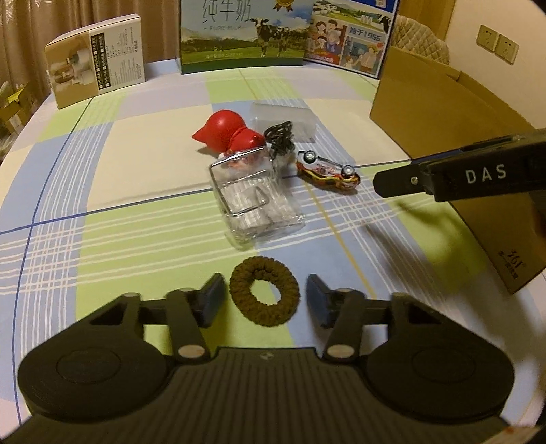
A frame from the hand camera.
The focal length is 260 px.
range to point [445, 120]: 0.228 m.
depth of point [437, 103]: 0.231 m.
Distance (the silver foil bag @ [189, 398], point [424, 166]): Not in the image.
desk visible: 1.
